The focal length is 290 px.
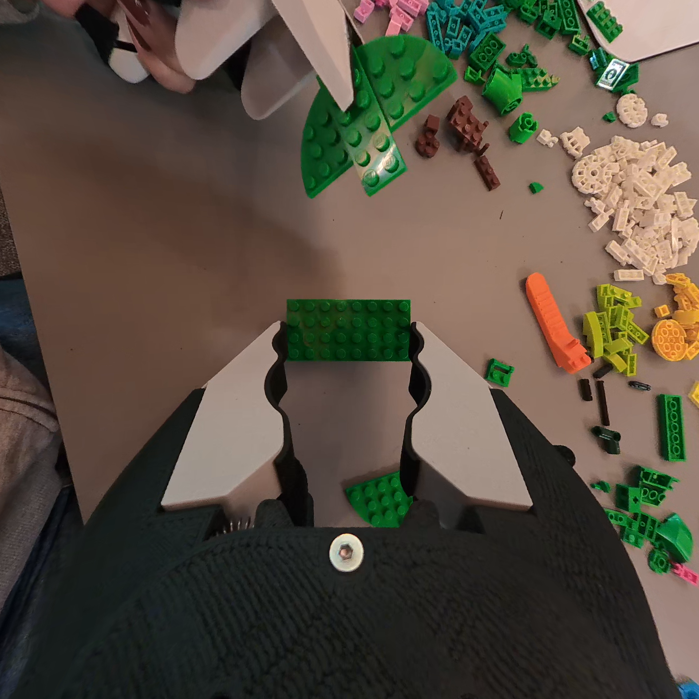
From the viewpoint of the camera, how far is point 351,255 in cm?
18.5

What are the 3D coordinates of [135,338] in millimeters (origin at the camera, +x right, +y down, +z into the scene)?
(-113, -6, 155)

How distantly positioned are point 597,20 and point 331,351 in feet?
1.18

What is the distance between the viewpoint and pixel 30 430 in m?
0.21

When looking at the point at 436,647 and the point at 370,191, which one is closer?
the point at 436,647

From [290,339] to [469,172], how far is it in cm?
17.9

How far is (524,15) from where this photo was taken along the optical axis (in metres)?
0.23

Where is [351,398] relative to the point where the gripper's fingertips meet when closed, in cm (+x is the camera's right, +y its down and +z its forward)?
(0.1, 4.3, 2.3)

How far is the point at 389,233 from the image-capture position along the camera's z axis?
0.19m

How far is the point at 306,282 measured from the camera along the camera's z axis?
0.582 feet

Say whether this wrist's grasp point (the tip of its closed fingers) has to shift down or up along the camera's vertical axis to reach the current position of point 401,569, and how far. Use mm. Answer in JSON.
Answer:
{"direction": "down", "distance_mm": 50}

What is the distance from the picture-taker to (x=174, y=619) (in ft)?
0.14

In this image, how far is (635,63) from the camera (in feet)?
0.84

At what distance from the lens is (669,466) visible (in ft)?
0.72

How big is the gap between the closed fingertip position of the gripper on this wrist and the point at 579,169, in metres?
0.23

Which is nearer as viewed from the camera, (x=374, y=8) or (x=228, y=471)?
(x=228, y=471)

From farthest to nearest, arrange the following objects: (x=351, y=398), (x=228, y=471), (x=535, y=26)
(x=535, y=26) → (x=351, y=398) → (x=228, y=471)

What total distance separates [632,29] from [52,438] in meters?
0.59

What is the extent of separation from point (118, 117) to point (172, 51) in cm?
5.6

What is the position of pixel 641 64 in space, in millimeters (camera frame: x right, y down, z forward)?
(257, -251, 258)

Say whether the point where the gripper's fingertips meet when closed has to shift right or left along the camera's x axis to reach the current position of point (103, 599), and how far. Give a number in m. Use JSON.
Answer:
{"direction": "left", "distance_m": 0.040}

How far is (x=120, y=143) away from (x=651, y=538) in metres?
0.42

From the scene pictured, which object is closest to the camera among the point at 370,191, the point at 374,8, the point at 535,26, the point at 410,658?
the point at 410,658

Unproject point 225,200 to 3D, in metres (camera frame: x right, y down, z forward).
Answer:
(-0.073, -0.088, 0.173)

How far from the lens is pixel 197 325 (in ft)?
0.53

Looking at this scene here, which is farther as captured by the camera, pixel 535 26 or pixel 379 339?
pixel 535 26

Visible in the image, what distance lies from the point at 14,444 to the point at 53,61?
0.24m
